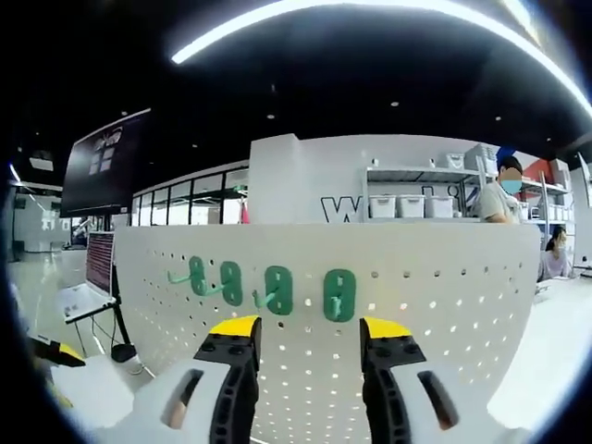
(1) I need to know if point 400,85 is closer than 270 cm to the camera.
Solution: Yes.
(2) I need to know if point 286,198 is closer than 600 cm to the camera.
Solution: Yes.
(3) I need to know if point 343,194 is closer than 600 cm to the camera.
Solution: Yes.
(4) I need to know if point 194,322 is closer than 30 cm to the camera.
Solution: Yes.
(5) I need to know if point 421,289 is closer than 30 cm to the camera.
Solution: Yes.
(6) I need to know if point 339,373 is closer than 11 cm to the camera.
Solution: No.
